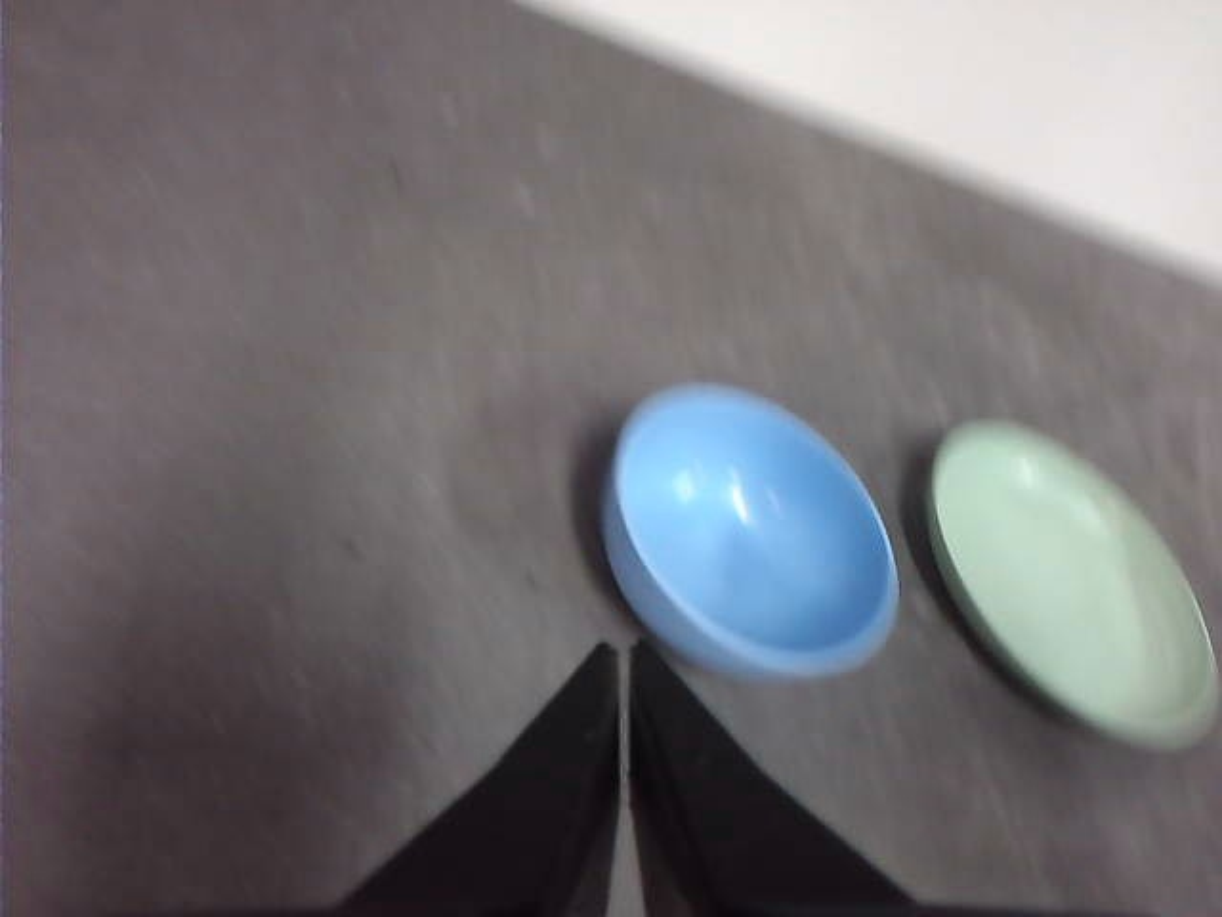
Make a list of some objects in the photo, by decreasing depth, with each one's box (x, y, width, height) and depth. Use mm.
green plate: [930, 422, 288, 327]; 521 mm
blue bowl: [603, 386, 296, 290]; 410 mm

